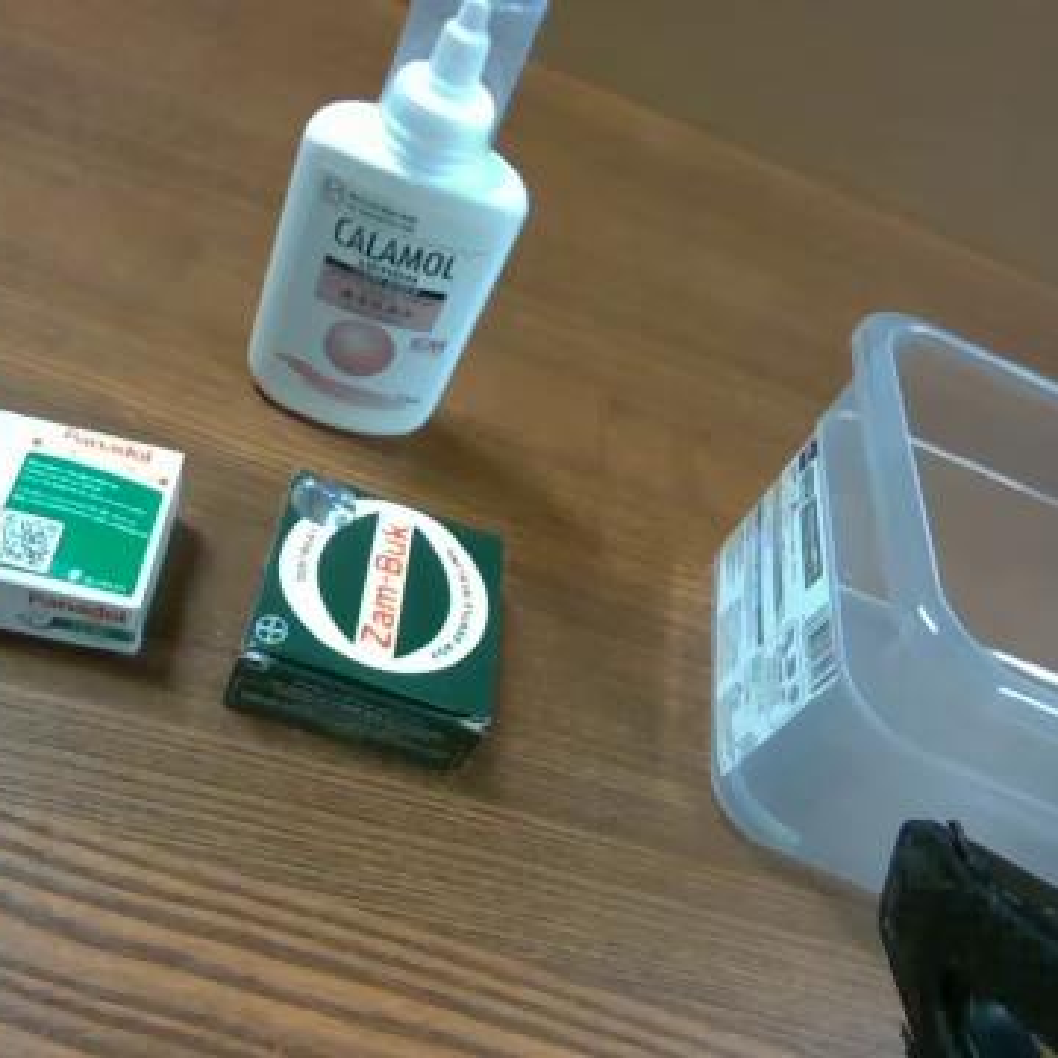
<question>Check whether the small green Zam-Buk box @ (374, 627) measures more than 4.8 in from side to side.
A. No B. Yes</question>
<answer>A</answer>
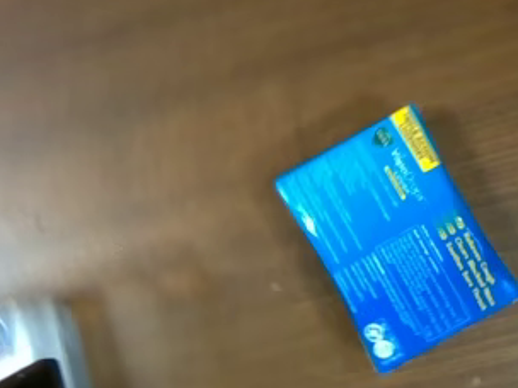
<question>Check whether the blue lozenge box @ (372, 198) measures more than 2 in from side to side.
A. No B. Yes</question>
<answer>B</answer>
